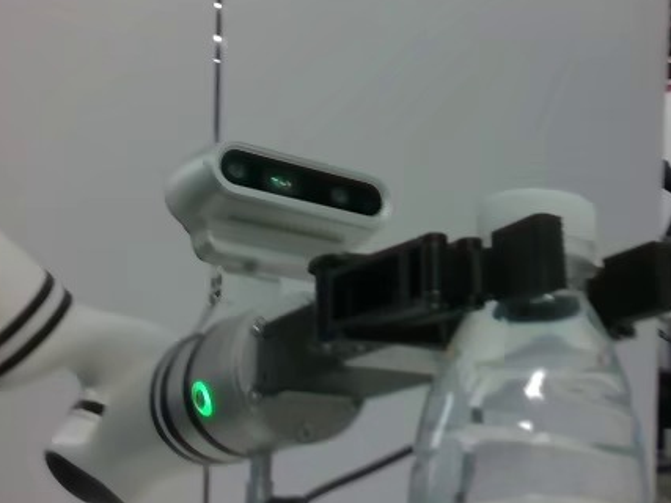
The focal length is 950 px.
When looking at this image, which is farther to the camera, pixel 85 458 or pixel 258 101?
pixel 258 101

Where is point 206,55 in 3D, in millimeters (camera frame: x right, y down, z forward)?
(-103, -157, 768)

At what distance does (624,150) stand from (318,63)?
0.931ft

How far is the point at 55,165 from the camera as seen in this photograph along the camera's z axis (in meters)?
0.753

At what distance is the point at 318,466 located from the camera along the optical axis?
783 mm

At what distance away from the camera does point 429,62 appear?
79.9 centimetres

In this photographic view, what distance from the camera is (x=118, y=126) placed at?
759 millimetres

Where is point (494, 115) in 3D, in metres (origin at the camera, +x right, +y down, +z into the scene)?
(0.137, -0.117, 0.810)

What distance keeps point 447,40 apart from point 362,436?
34.0 centimetres

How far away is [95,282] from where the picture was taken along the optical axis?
0.760 meters

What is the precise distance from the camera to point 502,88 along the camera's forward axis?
0.811 metres

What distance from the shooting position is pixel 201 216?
341mm

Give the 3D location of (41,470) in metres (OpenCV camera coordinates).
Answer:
(-0.223, 0.166, 0.751)

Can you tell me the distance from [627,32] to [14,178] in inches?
20.83

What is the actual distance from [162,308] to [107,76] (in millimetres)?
188

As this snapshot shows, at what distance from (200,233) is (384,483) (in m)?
0.501

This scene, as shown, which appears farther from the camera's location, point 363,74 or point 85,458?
point 363,74

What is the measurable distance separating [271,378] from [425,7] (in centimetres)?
55.3

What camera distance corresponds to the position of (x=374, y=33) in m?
0.790

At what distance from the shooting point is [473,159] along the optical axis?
80.8 centimetres
